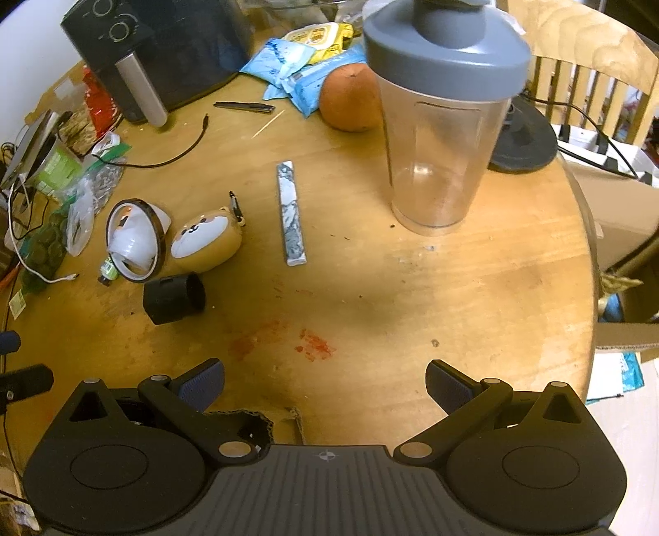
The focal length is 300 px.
- sensor-to-point at 325,266 distance: 26.5 cm.
- closer to camera (the point at 74,356 vs the point at 570,359): The point at 570,359.
- Euclidean distance the point at 377,50 to the point at 570,359: 26.4 cm.
- sensor-to-point at 377,50 distance: 11.3 cm.
